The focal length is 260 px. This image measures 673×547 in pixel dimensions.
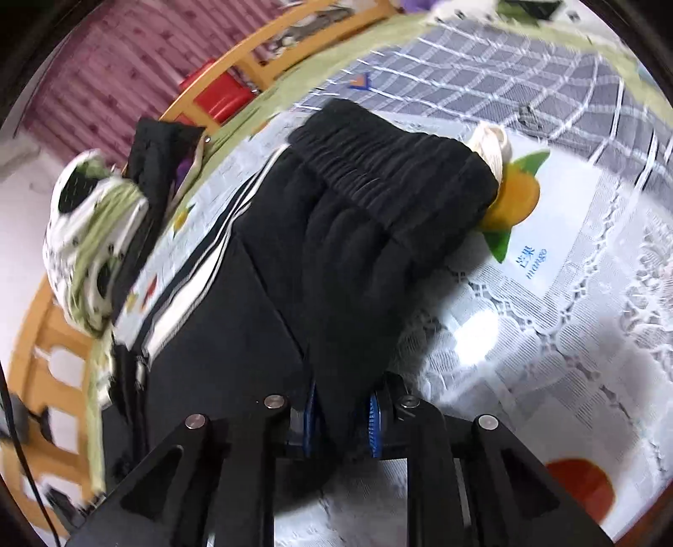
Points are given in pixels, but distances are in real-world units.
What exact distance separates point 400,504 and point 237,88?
6.960 feet

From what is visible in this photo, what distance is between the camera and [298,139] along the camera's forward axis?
0.432ft

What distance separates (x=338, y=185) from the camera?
0.344 feet

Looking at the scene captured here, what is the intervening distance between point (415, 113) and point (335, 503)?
293 millimetres

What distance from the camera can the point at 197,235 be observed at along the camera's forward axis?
1.089 feet

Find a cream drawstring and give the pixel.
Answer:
(492, 147)

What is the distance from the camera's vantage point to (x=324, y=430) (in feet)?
0.281

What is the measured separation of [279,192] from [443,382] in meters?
0.123

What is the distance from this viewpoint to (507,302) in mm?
92

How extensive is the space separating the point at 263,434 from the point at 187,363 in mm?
170

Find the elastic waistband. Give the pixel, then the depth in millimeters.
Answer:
(390, 168), 98 millimeters

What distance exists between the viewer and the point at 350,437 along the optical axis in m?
0.084

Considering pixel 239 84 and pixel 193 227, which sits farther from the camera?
pixel 239 84

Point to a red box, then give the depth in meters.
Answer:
(219, 92), 1.372 meters

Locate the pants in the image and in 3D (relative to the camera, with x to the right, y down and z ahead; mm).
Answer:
[336, 235], at (-2, -19, 96)

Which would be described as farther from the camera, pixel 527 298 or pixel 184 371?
pixel 184 371

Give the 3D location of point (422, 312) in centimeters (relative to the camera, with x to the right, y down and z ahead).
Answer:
(3.7, 1.2, 11.4)

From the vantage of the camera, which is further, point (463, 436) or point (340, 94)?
point (340, 94)

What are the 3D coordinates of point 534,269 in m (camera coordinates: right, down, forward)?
(0.082, -0.007, 0.089)

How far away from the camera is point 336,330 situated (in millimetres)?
90

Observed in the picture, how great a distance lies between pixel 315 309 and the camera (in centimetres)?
9.7
